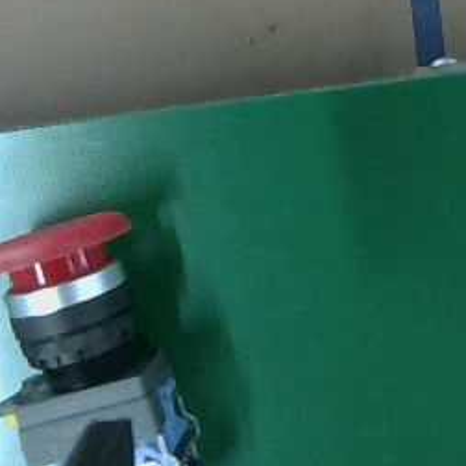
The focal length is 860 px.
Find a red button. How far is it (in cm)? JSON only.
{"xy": [58, 254], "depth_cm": 21.8}
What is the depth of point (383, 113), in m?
0.234
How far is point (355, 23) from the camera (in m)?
0.307
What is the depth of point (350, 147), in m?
0.234
